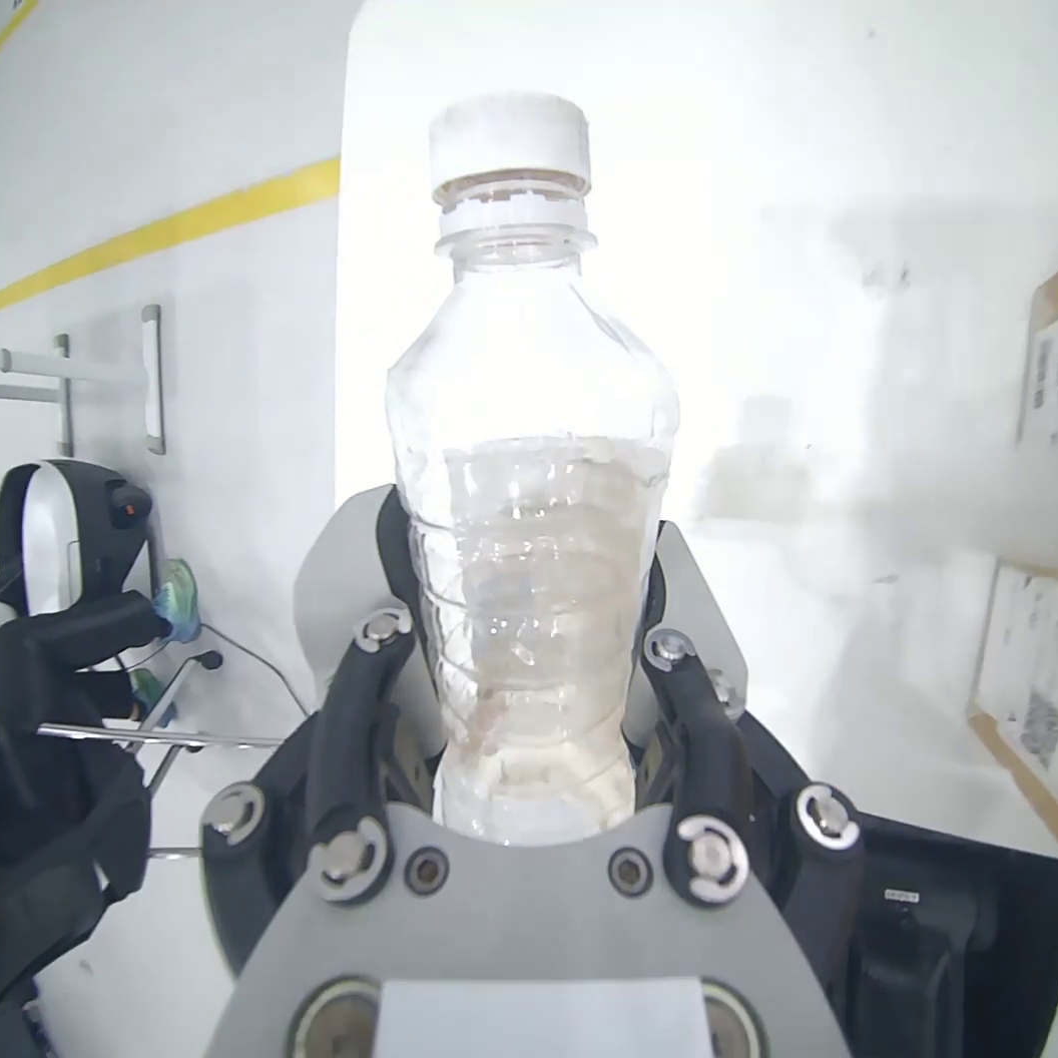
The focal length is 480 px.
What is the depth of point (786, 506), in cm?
28.6
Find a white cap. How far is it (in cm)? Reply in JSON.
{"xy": [508, 130], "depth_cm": 8.0}
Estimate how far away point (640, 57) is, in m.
0.287
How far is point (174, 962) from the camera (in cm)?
184.5
